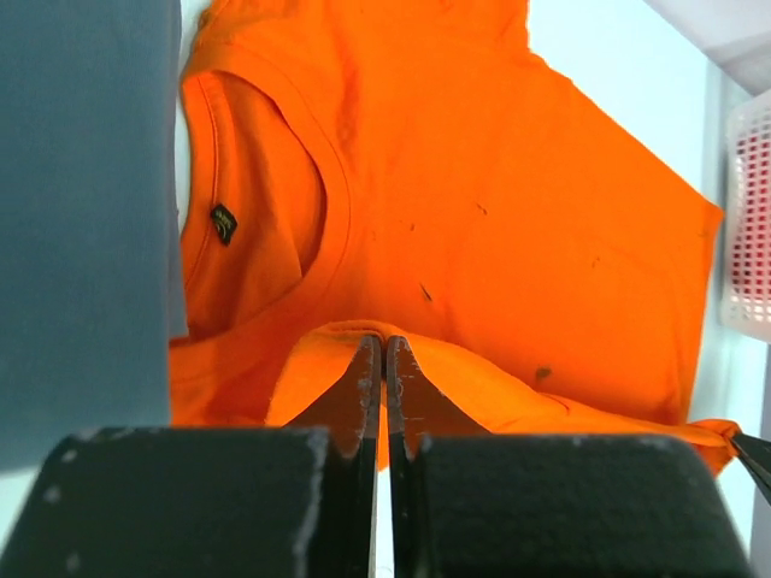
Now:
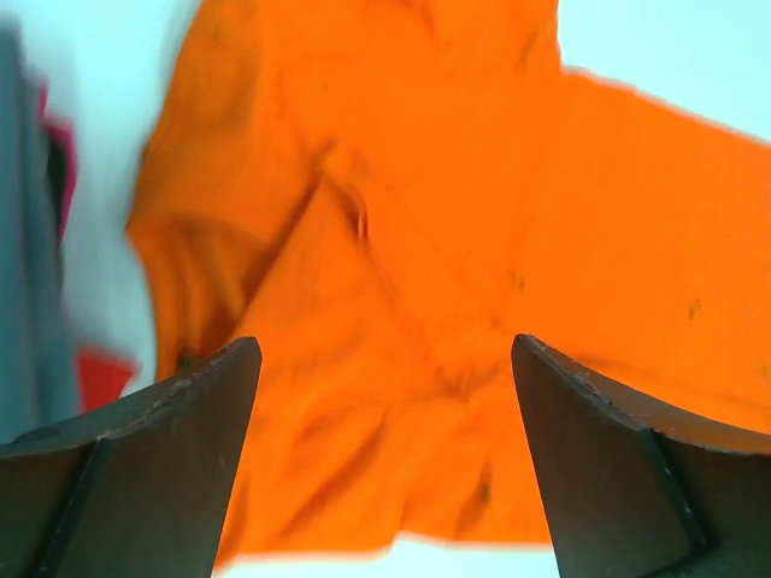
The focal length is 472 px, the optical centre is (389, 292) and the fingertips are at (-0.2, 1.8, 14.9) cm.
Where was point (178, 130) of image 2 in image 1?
[241, 6]
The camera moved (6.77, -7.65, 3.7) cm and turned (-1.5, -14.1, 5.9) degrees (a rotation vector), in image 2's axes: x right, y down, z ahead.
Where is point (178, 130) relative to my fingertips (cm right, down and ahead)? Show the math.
In image 1: (241, 6)
Lens distortion: small
With the camera's turn undone = (241, 6) rotated by (1.5, 14.1, -5.9) degrees = (333, 15)
Parallax in x = 333 - 178 = 155 px
Pixels from centre = 333 - 389 = -56 px
Depth = (focal length · move right - pixels from centre · move ahead) / parallax = (472 · 6.77 - (-56) · 3.7) / 155 = (3195.44 - (-207.2)) / 155 = 3402.64 / 155 = 22.0 cm
Right of the camera = (x - centre x) · depth / focal length = (178 - 389) · 22.0 / 472 = -9.8 cm
Down from the camera = (y - centre y) · depth / focal length = (130 - 292) · 22.0 / 472 = -7.6 cm
From the fingertips = (right, down, depth) - fingertips = (-9.8, -7.6, 22.0) - (-0.2, 1.8, 14.9) = (-9.6, -9.4, 7.1) cm
If I closed now, would that point be between the fingertips? no
